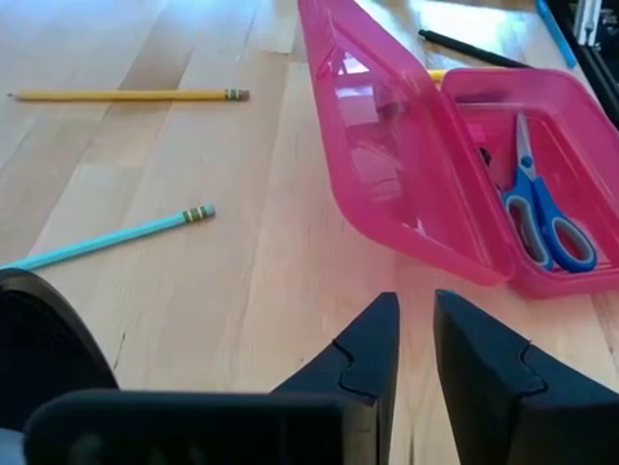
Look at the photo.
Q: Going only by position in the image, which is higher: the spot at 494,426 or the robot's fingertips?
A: the robot's fingertips
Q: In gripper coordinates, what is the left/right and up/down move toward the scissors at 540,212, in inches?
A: right by 4.9 inches and down by 1.4 inches
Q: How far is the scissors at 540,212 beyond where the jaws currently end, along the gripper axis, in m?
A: roughly 0.211 metres
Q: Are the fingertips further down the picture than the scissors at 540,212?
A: yes
